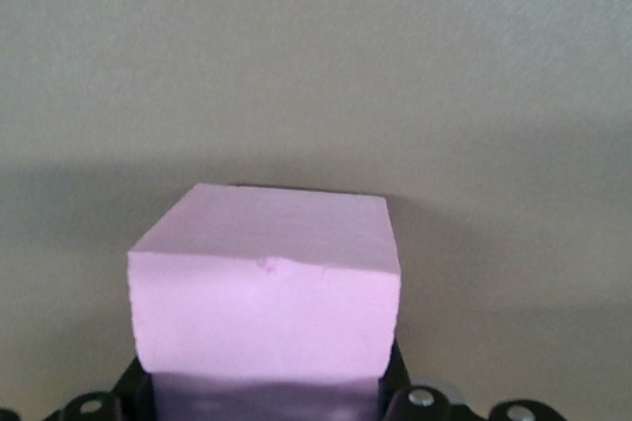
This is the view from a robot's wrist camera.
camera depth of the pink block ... 11.4cm
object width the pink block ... 5.8cm
